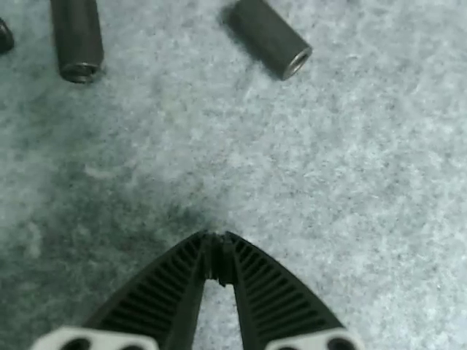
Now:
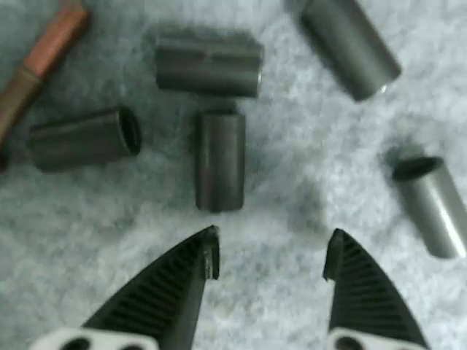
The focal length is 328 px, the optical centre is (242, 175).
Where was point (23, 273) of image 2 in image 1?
out of view
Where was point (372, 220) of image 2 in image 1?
[226, 73]
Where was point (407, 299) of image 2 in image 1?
[284, 142]
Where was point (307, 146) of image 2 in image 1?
[151, 22]
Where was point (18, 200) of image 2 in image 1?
out of view
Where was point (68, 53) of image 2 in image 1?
out of view
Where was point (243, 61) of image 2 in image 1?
out of view
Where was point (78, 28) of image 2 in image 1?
out of view
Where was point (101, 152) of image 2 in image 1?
out of view
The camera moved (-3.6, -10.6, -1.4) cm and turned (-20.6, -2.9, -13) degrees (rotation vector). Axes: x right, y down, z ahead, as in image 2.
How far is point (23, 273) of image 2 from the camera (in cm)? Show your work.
In image 1: out of view, so can't triangulate
Depth by eye ≈ 13.5 cm
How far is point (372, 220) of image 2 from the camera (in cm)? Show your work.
In image 1: (226, 73)
Lens distortion: small
With the camera's turn undone = (226, 73) rotated by (20.6, 2.9, 13) degrees = (285, -78)
Parallax in y = -78 − 220 = -298 px
Pixels from centre = -78 − 175 = -253 px
Depth = (focal length × move down − pixels from centre × move ahead) / parallax = (328 × (-10.6) − (-253) × (-1.4)) / (-298) = (-3476.8 − 354.2) / (-298) = -3831 / (-298) = 12.9 cm
